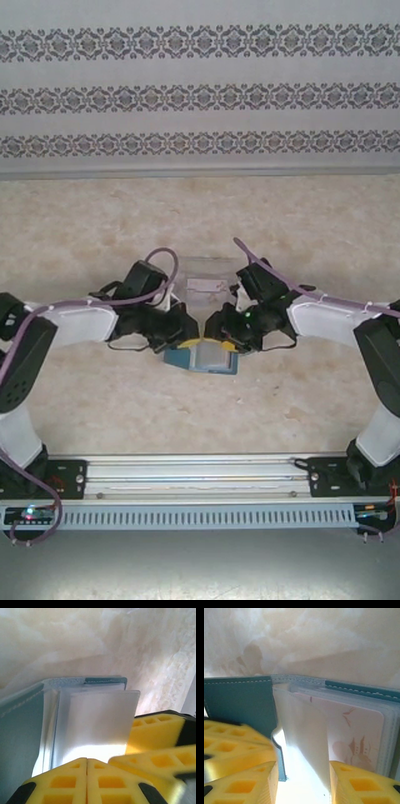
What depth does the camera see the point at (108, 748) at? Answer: 11.6 cm
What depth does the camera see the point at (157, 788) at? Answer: 7.5 cm
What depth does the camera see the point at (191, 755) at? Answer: 8.6 cm
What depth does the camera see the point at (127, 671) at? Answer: 15.7 cm
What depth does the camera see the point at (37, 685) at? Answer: 8.2 cm
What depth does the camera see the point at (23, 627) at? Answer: 6.7 cm
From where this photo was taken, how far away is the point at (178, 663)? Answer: 30.1 cm
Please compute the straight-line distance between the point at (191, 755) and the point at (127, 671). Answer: 9.5 cm
